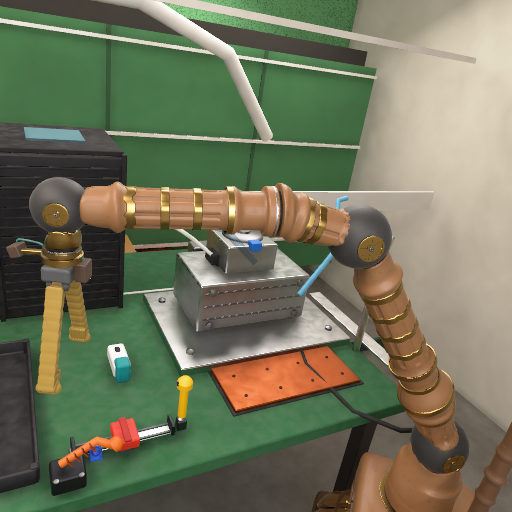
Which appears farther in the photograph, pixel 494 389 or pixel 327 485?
pixel 494 389

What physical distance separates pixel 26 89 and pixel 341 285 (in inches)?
109.67

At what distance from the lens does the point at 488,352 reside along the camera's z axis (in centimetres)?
275.8

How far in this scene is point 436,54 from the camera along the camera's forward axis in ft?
8.048

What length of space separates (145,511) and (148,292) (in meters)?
0.925

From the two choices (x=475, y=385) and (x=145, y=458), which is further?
(x=475, y=385)

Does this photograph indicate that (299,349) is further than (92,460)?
Yes

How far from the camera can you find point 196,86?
2.720 metres

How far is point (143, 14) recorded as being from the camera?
2503 mm

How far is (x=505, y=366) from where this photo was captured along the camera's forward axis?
2.665 metres

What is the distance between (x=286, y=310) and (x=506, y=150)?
1.693 metres

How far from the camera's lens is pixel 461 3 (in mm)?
2767

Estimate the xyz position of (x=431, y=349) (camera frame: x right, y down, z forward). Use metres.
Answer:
(0.421, 0.224, 1.084)

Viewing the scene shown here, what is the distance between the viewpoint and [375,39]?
88.47 inches

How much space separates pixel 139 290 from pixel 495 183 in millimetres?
2105

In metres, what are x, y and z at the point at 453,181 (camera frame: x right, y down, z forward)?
(1.267, -0.478, 2.900)

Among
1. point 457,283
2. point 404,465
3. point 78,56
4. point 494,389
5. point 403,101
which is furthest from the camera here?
point 403,101

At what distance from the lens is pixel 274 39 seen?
9.485 feet

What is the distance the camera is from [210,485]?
2075 mm

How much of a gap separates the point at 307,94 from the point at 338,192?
2.974 ft

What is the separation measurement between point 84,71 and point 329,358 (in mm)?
1958

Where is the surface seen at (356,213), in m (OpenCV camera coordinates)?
(0.190, -0.080, 0.856)

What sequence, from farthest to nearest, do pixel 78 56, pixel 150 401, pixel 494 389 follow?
1. pixel 494 389
2. pixel 78 56
3. pixel 150 401
